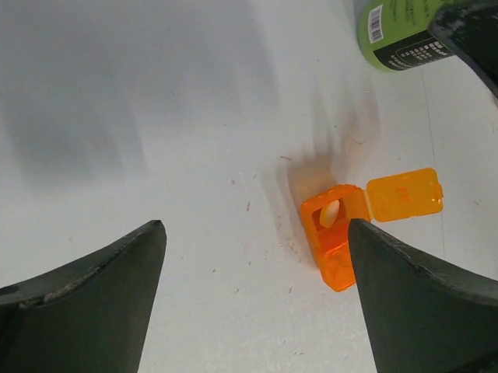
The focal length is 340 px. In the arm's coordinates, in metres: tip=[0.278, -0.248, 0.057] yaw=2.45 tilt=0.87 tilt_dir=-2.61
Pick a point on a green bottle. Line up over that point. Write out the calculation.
Green bottle: at (398, 44)
Spot straight below the gripper: (225, 214)
Offset right in the image ≈ 0.094 m
Offset up in the image ≈ 0.097 m
Image right, in the arm's axes = (cos(yaw), sin(yaw)) = (cos(2.45), sin(2.45)) = (-0.770, 0.638)
Image up, in the arm's axes = (-sin(yaw), cos(yaw)) = (-0.638, -0.770)
Move = offset right * image right + offset up * image up = 0.094 * (-0.770, 0.638) + 0.097 * (-0.638, -0.770) = (-0.134, -0.015) m
Goal = tip + move = (0.278, -0.248) + (-0.134, -0.015) = (0.144, -0.263) m
Distance to move = sqrt((-0.134)^2 + (-0.015)^2) = 0.135 m
Already lined up (within 0.02 m)? 0.135 >= 0.02, so no
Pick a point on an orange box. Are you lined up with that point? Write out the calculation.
Orange box: at (402, 196)
Spot straight below the gripper: (225, 214)
Offset right in the image ≈ 0.097 m
Offset up in the image ≈ 0.009 m
Image right, in the arm's axes = (cos(yaw), sin(yaw)) = (cos(2.45), sin(2.45)) = (-0.770, 0.638)
Image up, in the arm's axes = (-sin(yaw), cos(yaw)) = (-0.638, -0.770)
Move = offset right * image right + offset up * image up = 0.097 * (-0.770, 0.638) + 0.009 * (-0.638, -0.770) = (-0.080, 0.055) m
Goal = tip + move = (0.278, -0.248) + (-0.080, 0.055) = (0.198, -0.193) m
Distance to move = sqrt((-0.080)^2 + 0.055^2) = 0.097 m
Lined up (within 0.02 m)? 0.097 >= 0.02, so no
